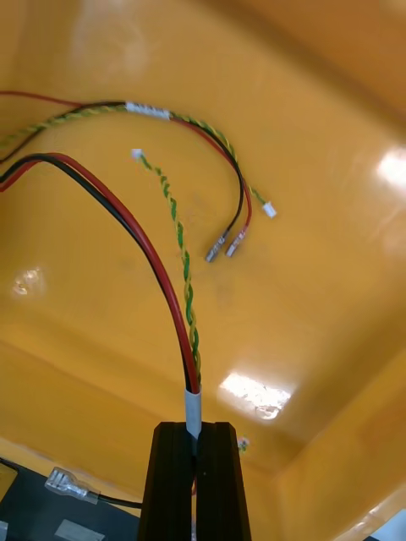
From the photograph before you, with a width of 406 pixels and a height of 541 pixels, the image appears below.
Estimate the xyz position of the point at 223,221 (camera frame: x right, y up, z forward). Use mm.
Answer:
(17, 30, 205)

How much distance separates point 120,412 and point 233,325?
0.382 feet

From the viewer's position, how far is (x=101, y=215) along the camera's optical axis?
210 millimetres

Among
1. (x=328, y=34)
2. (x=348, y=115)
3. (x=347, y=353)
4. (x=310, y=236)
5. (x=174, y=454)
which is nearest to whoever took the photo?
(x=174, y=454)

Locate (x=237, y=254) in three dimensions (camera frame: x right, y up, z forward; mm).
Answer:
(26, 10, 213)

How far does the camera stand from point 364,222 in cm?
19.9

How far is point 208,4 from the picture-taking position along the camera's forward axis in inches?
6.45

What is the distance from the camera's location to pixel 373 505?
19.7cm

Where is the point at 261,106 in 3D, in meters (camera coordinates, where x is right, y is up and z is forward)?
(0.036, 0.089, 0.179)

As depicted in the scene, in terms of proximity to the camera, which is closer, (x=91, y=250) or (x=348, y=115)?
(x=348, y=115)

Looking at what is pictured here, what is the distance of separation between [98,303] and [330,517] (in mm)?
211

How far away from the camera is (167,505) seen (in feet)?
0.249

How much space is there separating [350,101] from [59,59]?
157 millimetres

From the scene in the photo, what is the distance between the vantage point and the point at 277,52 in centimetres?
17.0

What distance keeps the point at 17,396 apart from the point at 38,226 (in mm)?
120

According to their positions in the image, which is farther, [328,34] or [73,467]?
[73,467]

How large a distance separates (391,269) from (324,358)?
7.7cm

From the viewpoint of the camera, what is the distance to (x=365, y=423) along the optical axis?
0.231 metres

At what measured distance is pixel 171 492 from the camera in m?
0.079

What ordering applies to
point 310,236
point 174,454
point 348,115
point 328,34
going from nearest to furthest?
point 174,454, point 328,34, point 348,115, point 310,236

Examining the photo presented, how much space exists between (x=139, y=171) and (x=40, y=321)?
0.136m

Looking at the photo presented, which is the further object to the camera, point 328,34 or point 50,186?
point 50,186

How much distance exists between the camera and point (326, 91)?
0.175 m
